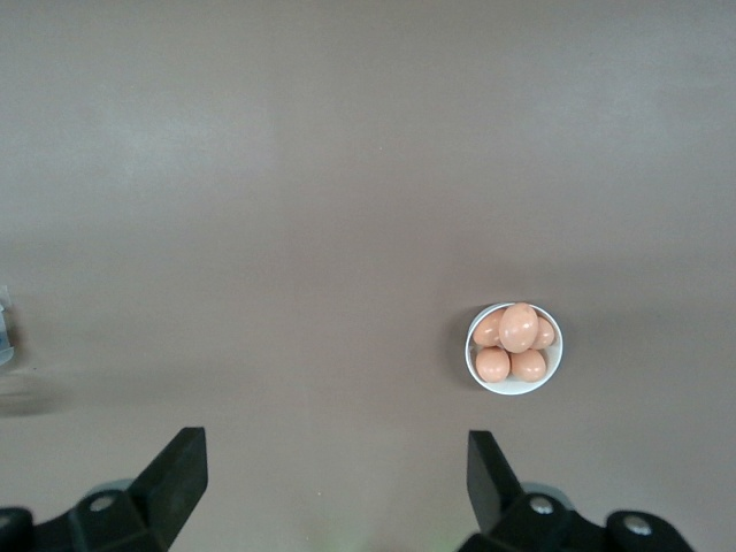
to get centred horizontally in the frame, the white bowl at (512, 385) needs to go left.
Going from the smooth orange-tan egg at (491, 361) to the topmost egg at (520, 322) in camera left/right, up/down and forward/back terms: 0.027 m right, 0.051 m up and 0.026 m back.
